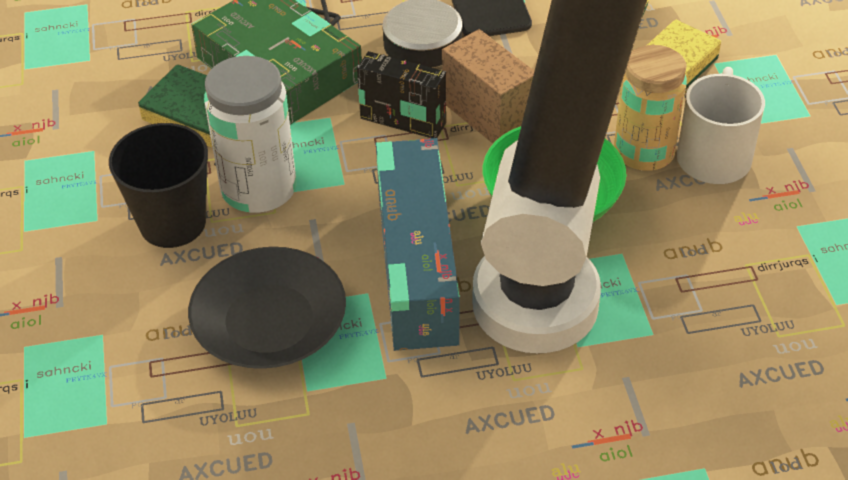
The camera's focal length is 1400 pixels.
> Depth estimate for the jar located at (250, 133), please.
~1.3 m.
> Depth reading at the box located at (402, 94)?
~1.4 m.
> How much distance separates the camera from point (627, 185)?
~1.4 m.
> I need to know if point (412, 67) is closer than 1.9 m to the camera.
Yes.
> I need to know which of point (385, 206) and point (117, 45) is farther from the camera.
Point (117, 45).
